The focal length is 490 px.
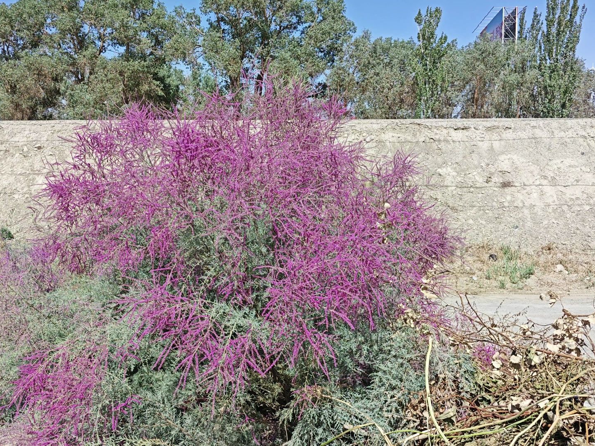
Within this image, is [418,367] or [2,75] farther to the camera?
[2,75]

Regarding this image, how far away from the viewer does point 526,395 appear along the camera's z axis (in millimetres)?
2027

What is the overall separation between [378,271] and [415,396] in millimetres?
642

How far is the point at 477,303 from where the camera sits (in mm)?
5498

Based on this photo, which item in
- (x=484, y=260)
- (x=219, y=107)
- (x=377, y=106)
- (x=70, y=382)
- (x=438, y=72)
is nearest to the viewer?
(x=70, y=382)

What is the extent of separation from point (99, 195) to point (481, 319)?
211 cm

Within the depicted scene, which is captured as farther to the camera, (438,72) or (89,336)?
(438,72)

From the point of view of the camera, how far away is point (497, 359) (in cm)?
238

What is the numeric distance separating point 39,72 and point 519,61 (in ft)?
64.3

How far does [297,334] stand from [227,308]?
0.33 meters

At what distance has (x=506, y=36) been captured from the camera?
29088 millimetres

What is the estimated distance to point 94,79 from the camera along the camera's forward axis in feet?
63.2

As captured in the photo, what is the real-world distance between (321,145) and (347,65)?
2001 centimetres

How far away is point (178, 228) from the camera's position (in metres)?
2.31

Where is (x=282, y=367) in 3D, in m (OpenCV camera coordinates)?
(-0.07, 0.72, 2.42)

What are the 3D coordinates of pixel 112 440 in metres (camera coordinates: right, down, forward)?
(-0.85, 1.00, 2.26)

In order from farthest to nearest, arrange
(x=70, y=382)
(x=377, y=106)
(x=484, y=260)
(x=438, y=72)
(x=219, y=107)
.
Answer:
(x=377, y=106)
(x=438, y=72)
(x=484, y=260)
(x=219, y=107)
(x=70, y=382)

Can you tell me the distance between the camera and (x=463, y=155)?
8.44 meters

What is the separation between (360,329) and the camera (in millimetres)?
2404

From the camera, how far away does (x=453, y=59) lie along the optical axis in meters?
20.4

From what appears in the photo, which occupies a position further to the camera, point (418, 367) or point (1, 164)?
point (1, 164)

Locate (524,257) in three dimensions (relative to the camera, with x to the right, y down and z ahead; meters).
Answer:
(3.46, 0.52, 7.45)

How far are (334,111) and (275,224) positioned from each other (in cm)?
99
